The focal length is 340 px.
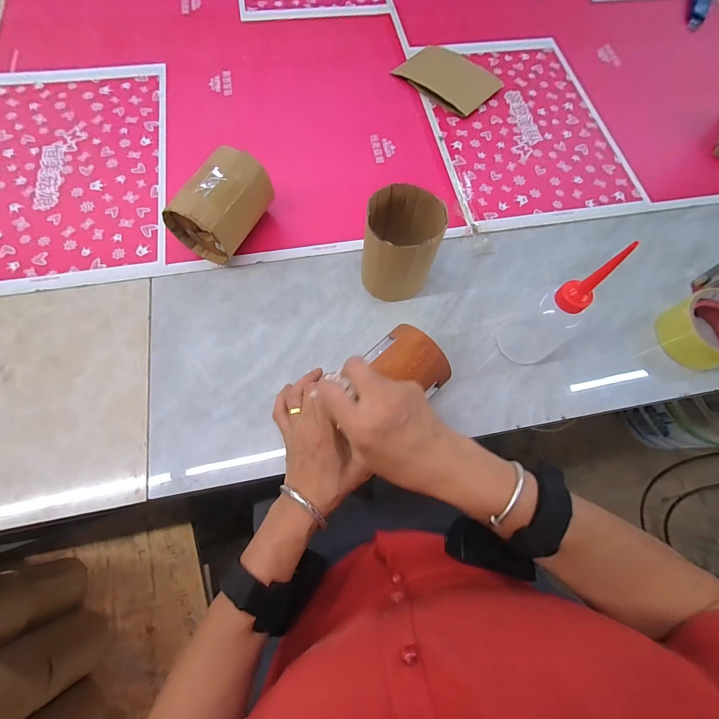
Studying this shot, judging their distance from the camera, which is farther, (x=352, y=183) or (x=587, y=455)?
(x=587, y=455)

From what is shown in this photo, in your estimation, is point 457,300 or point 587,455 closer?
point 457,300

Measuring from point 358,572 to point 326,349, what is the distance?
0.24 meters

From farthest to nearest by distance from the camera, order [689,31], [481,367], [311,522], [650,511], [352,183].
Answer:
[650,511]
[689,31]
[352,183]
[481,367]
[311,522]

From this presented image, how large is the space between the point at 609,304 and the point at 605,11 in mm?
736

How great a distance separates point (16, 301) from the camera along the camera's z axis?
41.7cm

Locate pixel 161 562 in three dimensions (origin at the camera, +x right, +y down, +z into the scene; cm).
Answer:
(-32.5, 33.3, 56.4)

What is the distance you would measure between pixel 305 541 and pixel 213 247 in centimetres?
35.7

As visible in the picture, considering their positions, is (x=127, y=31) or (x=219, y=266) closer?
(x=219, y=266)

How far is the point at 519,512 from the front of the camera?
9.57 inches

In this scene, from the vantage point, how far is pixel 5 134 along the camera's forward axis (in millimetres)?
514

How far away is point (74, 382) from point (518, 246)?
0.58 m

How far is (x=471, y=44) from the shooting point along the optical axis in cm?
63.3

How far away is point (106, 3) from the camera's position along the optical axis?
631mm

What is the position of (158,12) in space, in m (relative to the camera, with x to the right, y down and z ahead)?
(-0.370, -0.637, 0.631)

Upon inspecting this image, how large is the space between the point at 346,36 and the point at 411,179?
1.199 feet

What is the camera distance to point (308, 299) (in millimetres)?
441

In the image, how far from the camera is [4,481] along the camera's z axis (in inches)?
13.90

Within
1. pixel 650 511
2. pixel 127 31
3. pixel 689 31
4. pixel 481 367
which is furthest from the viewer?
pixel 650 511

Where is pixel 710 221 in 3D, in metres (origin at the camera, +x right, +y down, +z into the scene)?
(0.533, -0.209, 0.523)

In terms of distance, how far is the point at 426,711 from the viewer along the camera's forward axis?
180 mm

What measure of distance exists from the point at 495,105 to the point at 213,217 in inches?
20.42

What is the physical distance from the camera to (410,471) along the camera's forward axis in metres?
0.25
